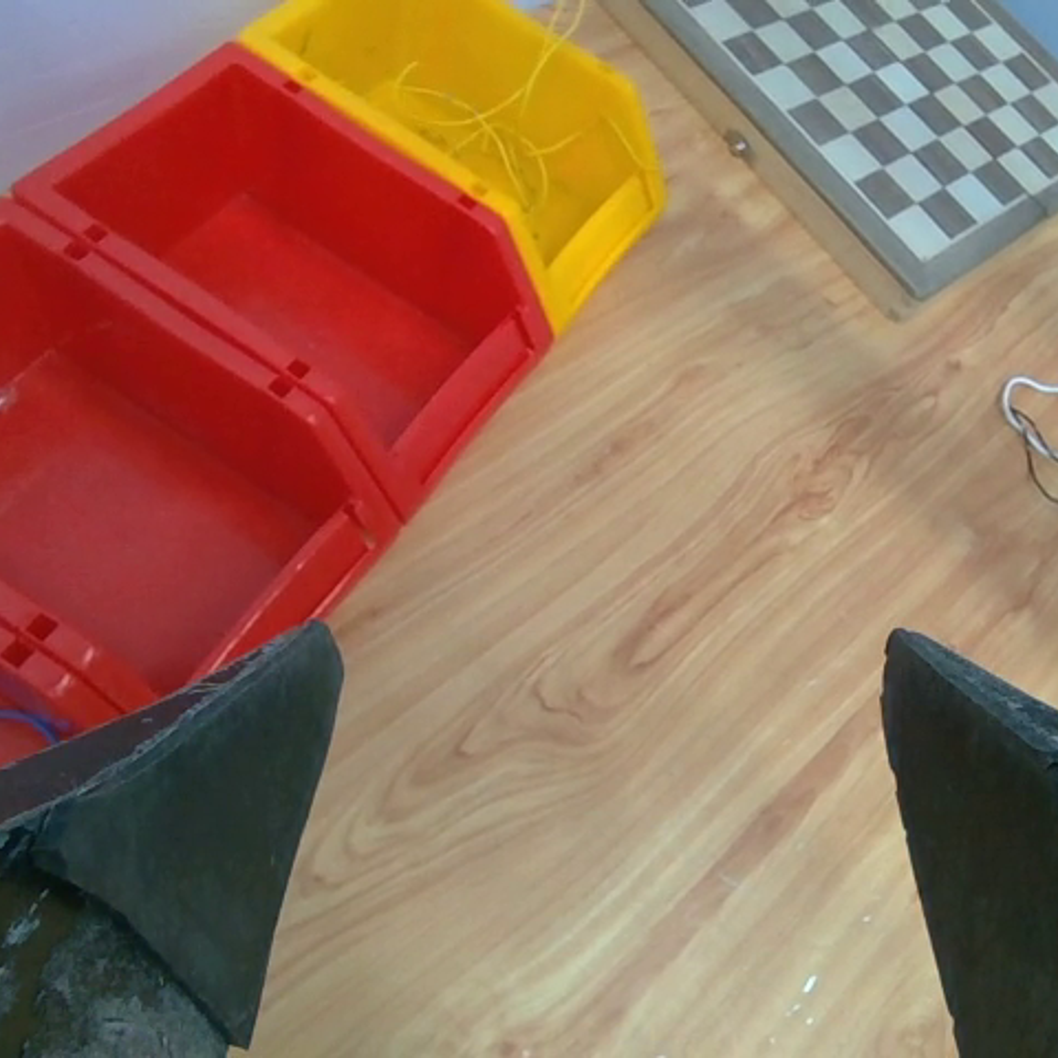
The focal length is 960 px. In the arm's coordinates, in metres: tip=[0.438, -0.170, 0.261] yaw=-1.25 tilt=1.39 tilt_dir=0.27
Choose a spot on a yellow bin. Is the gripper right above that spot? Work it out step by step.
Yellow bin: pixel (463, 78)
Spot straight below the gripper: (445, 882)
Error right in the picture: about -0.030 m
Error up in the picture: about 0.391 m
Picture right, in the arm's axes = (cos(yaw), sin(yaw)) = (cos(-1.25), sin(-1.25)) = (0.315, -0.949)
Picture up, in the arm's axes = (-sin(yaw), cos(yaw)) = (0.949, 0.315)
Move = error right * picture right + error up * picture up = -0.030 * (0.315, -0.949) + 0.391 * (0.949, 0.315) = (0.362, 0.152) m
New position = tip + move = (0.438, -0.170) + (0.362, 0.152) = (0.800, -0.018) m
Distance to move = sqrt(0.362^2 + 0.152^2) = 0.393 m
Lined up (within 0.02 m)? 0.393 >= 0.02, so no
